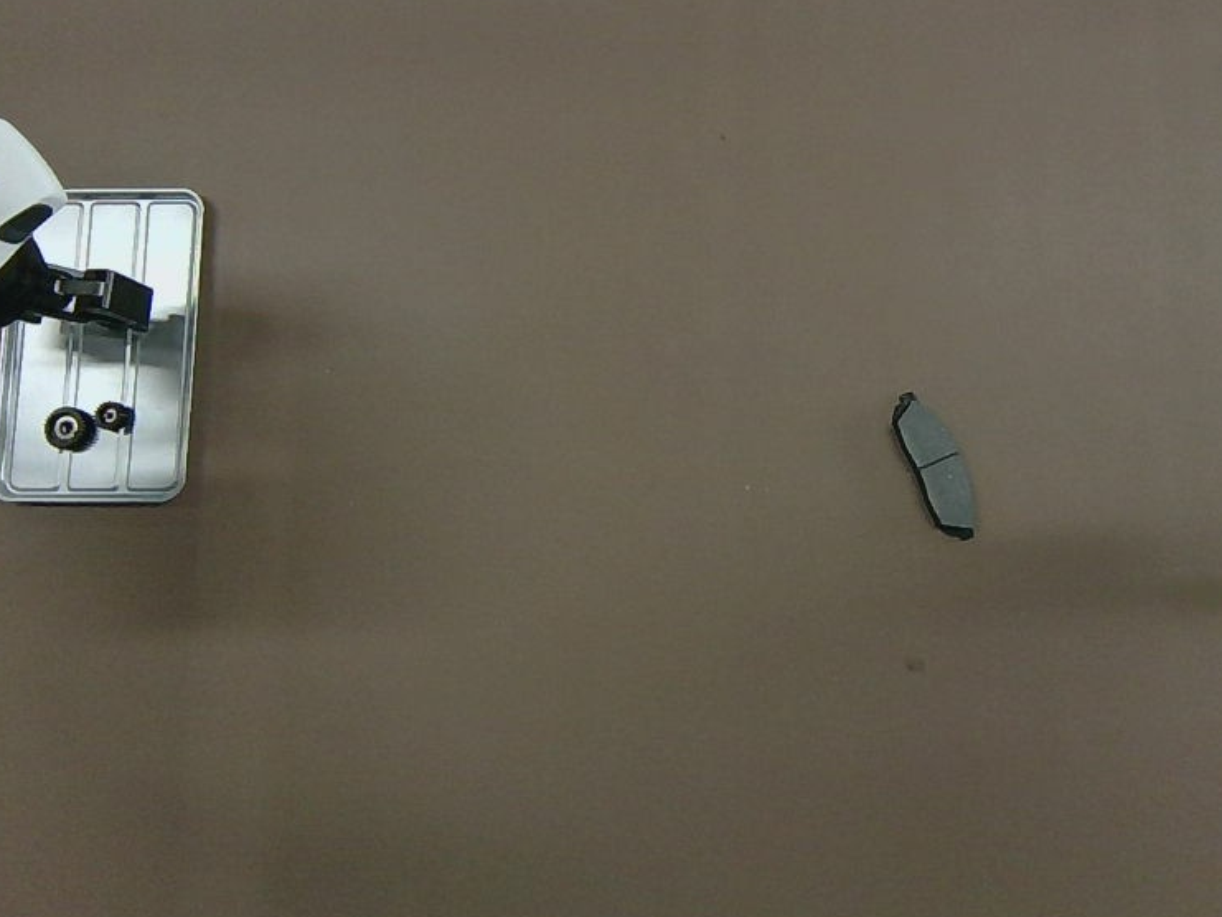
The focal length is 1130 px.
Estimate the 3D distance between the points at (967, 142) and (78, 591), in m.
0.763
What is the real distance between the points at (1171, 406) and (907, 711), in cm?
31.3
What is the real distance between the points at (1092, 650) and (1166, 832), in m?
0.138
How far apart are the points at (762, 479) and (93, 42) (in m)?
0.641
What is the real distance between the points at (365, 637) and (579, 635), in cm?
16.1
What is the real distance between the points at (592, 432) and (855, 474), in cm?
20.4
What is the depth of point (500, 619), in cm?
85.2
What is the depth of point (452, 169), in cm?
89.6
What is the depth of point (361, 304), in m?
0.884
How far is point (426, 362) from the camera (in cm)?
88.1
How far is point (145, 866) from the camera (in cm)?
81.5
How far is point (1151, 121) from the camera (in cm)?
90.2
